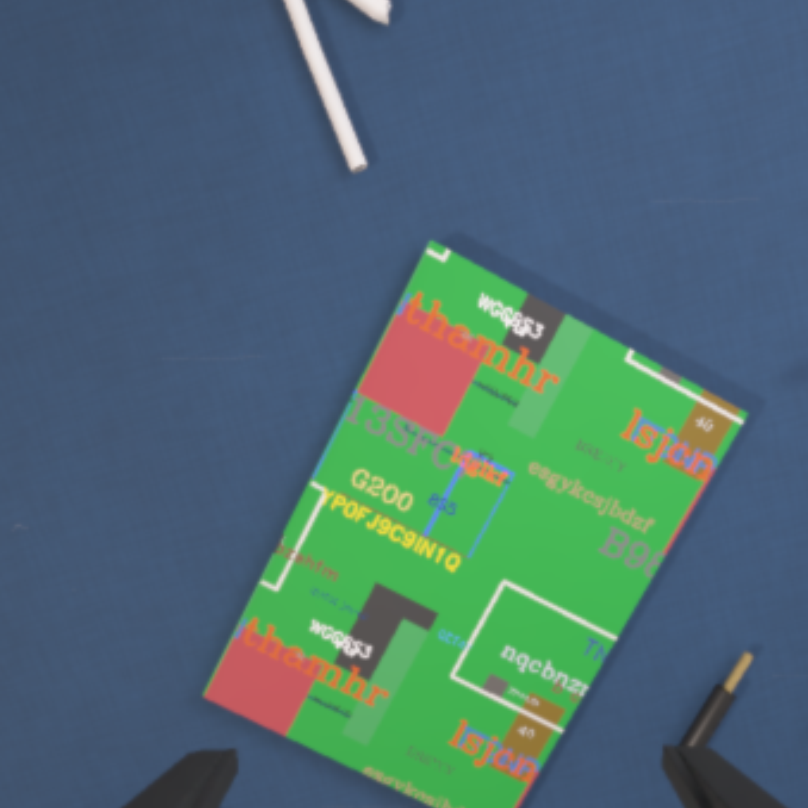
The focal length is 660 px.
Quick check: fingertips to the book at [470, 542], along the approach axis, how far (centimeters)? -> roughly 13.9 cm
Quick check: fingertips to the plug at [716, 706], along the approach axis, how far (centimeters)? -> roughly 14.1 cm
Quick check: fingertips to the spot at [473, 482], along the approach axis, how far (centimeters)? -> roughly 14.0 cm
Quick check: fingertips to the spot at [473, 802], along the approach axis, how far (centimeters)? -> roughly 13.8 cm
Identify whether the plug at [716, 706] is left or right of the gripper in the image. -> right
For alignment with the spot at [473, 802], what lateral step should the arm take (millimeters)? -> right by 10 mm
